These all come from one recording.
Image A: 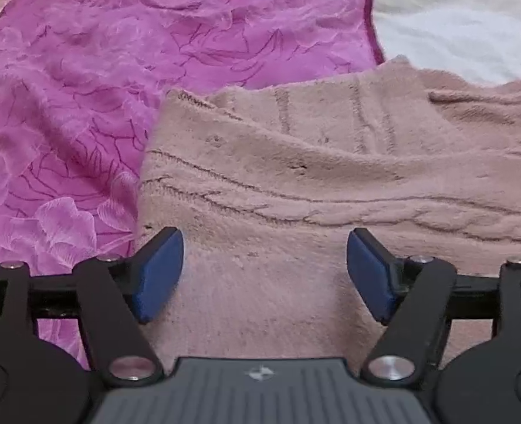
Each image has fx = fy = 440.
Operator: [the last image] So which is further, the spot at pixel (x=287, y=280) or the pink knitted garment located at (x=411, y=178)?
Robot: the pink knitted garment located at (x=411, y=178)
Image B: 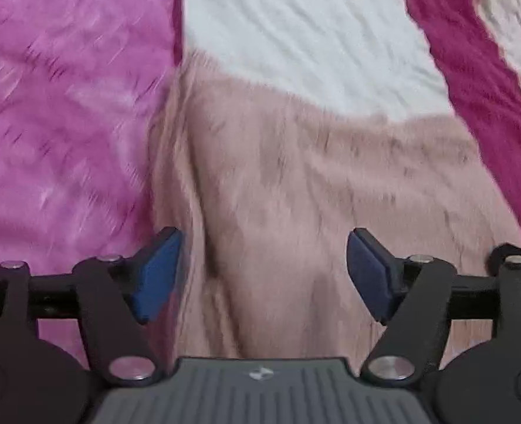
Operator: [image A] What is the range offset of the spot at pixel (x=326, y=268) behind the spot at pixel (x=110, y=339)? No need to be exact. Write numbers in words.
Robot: eleven centimetres
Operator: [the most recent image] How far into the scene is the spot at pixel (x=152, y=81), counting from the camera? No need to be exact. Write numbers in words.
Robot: twenty-five centimetres
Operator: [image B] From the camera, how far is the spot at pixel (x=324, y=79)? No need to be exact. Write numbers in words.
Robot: thirty-three centimetres
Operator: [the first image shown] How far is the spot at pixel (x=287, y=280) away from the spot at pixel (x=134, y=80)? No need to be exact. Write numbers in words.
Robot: nineteen centimetres
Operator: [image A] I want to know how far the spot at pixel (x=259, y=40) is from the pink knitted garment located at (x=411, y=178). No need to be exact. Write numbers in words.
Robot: nineteen centimetres
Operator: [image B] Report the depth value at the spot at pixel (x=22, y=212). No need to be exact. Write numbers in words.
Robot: eighteen centimetres
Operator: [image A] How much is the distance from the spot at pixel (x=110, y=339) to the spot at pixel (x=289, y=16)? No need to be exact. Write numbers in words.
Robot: thirty-five centimetres
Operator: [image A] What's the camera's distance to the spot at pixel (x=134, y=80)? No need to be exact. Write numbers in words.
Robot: twenty-eight centimetres
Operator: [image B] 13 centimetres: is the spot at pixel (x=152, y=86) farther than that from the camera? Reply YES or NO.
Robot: YES
